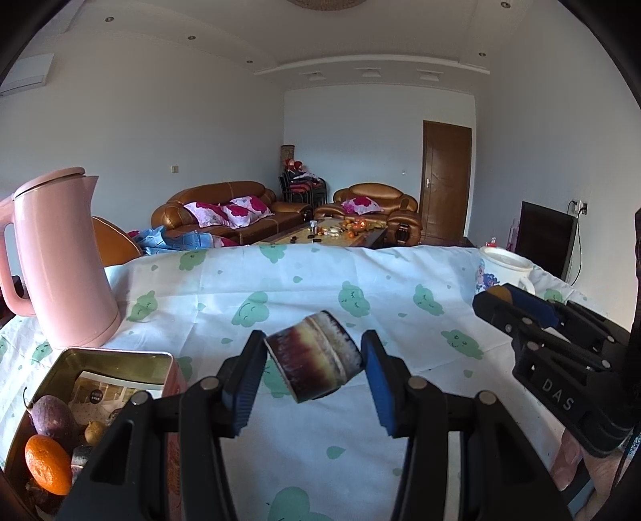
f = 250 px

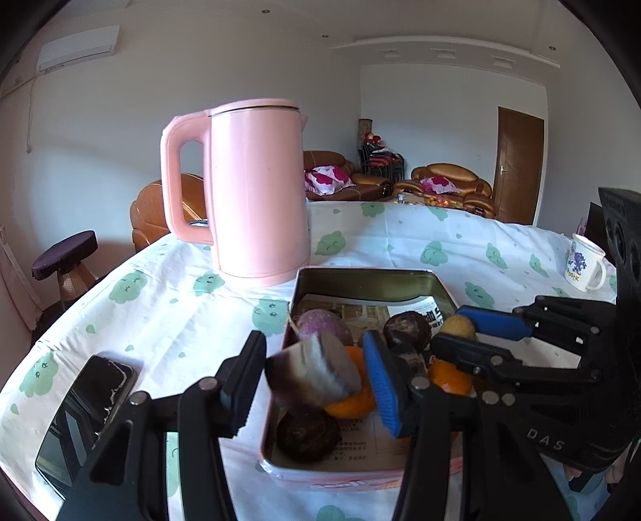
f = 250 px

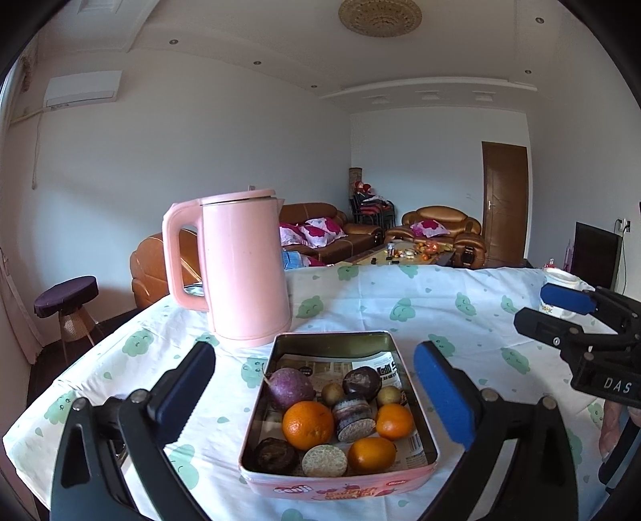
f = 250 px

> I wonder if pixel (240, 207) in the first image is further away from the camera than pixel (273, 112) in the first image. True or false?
False
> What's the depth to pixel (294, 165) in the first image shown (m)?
4.03
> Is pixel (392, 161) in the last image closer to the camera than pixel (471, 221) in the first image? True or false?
False
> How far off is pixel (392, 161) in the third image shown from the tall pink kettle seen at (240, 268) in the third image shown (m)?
4.58
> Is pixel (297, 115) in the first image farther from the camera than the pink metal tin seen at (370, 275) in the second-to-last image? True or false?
True
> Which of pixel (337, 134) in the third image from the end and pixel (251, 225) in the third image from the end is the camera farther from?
pixel (337, 134) in the third image from the end
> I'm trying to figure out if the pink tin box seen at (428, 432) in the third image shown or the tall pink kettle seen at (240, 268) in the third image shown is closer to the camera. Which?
pink tin box
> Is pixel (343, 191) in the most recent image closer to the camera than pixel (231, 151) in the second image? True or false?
False
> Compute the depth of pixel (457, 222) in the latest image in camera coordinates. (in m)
3.32
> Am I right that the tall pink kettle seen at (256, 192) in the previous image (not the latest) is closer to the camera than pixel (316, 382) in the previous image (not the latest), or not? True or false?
False
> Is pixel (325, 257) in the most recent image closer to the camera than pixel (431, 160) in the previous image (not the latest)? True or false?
True
